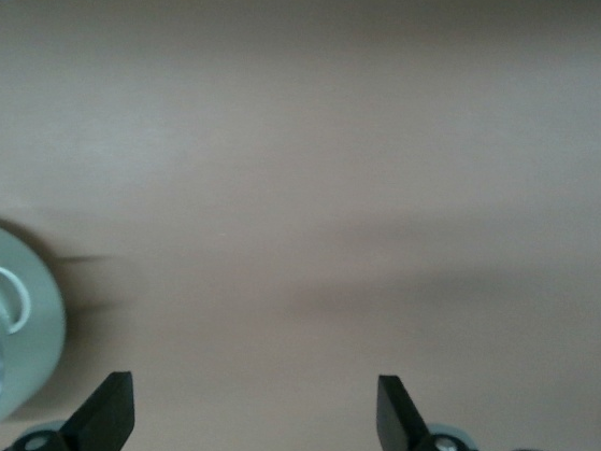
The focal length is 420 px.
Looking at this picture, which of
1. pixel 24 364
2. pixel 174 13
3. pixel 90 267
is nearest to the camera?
pixel 24 364

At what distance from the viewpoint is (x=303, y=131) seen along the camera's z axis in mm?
494

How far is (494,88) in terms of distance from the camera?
494 millimetres

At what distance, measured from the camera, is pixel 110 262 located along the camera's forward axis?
0.509 meters

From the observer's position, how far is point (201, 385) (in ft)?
1.755

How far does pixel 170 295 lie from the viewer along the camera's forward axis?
1.695 ft

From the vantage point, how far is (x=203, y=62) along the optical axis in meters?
0.480

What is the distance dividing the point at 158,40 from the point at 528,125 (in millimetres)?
445

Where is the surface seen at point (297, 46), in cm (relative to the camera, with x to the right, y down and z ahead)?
(-0.4, -20.5, 48.1)

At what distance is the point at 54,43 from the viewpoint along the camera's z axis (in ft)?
1.546

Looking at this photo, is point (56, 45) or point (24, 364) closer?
point (24, 364)

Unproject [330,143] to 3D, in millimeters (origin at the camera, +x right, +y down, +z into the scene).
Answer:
(35, -97, 496)

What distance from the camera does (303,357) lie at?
53.3 centimetres

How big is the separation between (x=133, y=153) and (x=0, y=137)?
161mm

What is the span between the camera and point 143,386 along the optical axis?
0.533 m

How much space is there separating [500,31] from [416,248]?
26.7cm

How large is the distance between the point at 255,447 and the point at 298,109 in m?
0.441

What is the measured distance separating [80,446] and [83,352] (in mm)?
481

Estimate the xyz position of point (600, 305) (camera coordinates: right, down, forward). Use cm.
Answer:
(38.1, 10.2, 53.6)

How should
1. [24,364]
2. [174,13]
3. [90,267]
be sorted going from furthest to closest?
[90,267]
[174,13]
[24,364]

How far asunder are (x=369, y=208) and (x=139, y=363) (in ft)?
1.164

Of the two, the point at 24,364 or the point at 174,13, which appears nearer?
the point at 24,364

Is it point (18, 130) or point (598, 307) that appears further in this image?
point (598, 307)
